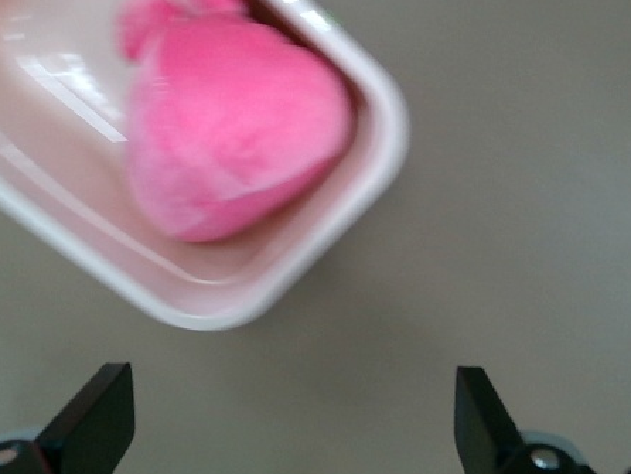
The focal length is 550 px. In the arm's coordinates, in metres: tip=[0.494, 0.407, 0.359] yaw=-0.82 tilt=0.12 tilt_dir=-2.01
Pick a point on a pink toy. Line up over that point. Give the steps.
Pink toy: pixel (285, 115)
Spot straight below the gripper: (304, 185)
Error right in the picture ≈ -0.012 m
Error up in the picture ≈ 0.055 m
Picture right, in the arm's axes = (cos(yaw), sin(yaw)) = (cos(-0.82), sin(-0.82)) = (0.682, -0.731)
Picture up, in the arm's axes = (-sin(yaw), cos(yaw)) = (0.731, 0.682)
Move = error right * picture right + error up * picture up = -0.012 * (0.682, -0.731) + 0.055 * (0.731, 0.682) = (0.032, 0.046) m
Goal = tip + move = (0.494, 0.407) + (0.032, 0.046) = (0.526, 0.453) m
Length of the move = sqrt(0.032^2 + 0.046^2) = 0.056 m
Lined up already (within 0.02 m)? 0.056 >= 0.02, so no
